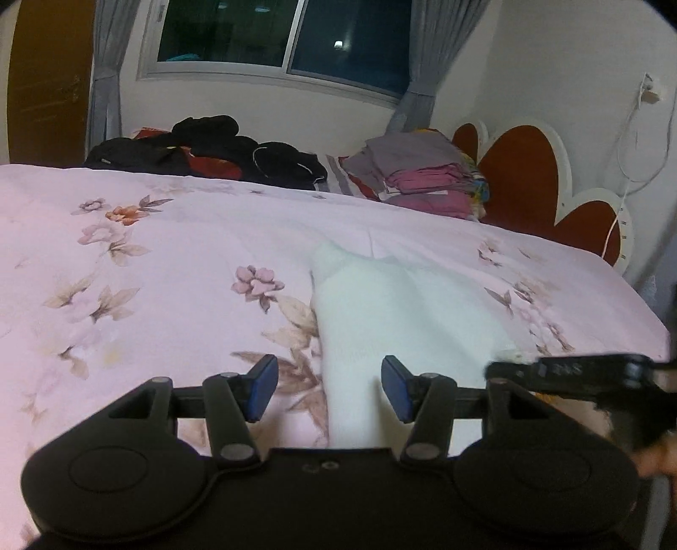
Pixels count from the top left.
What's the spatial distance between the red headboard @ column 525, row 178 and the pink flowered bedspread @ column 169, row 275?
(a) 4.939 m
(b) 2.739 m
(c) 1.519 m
(c)
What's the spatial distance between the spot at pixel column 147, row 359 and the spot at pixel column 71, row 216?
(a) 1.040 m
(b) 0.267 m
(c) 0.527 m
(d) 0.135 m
(b)
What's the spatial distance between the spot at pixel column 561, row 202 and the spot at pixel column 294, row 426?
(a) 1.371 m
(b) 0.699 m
(a)
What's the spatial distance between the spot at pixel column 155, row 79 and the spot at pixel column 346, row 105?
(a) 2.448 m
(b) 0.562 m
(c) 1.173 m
(c)
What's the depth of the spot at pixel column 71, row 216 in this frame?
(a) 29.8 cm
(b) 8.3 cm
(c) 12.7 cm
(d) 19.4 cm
(a)
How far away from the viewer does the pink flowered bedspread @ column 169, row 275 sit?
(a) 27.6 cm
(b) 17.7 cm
(a)
